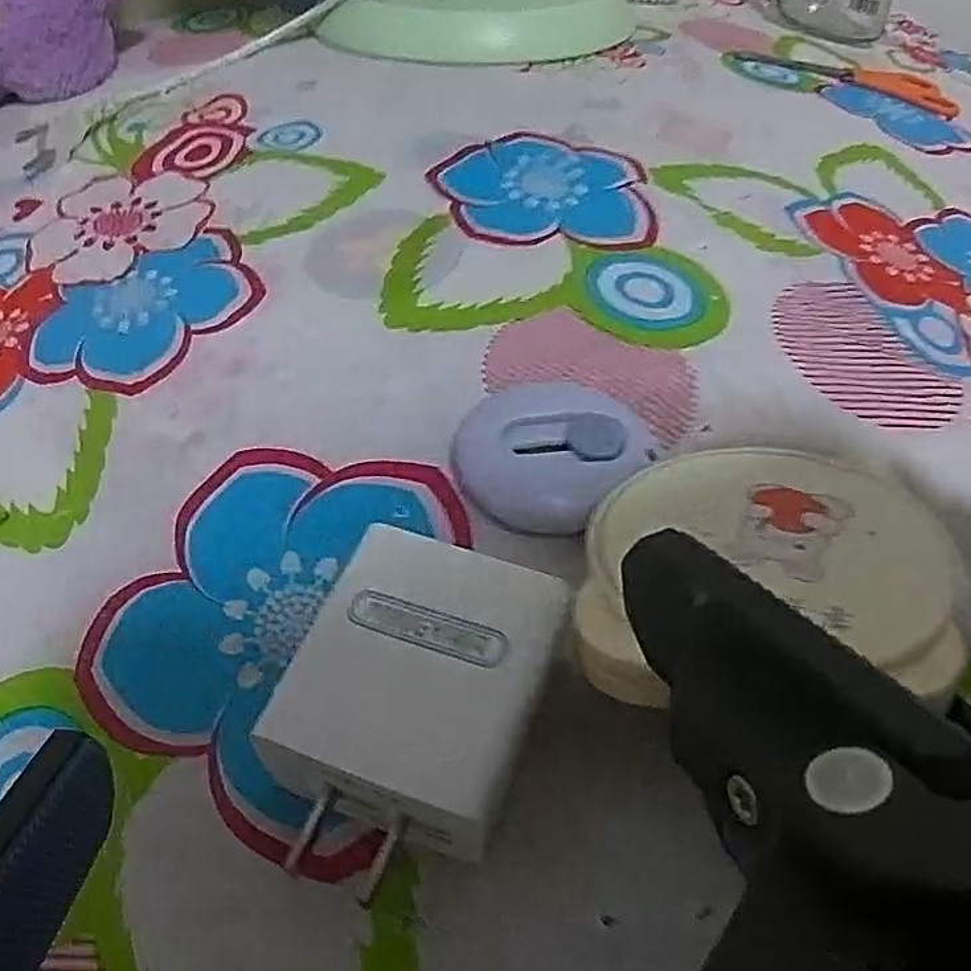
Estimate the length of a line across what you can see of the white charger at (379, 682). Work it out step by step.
Physical size ≈ 3.8 cm
Opposite edges: (296, 651), (521, 736)
Size in pixels = √((521 − 296)² + (736 − 651)²) = 241 px
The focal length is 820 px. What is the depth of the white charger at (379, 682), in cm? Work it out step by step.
Depth = focal length × physical size ÷ size in pixels = 820 × 3.8 ÷ 241 = 12.9 cm
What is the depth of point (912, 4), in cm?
49.4
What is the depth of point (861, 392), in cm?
19.4
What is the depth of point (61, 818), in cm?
9.3
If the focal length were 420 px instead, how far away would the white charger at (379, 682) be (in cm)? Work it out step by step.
Depth = focal length × physical size ÷ size in pixels = 420 × 3.8 ÷ 241 = 6.6 cm
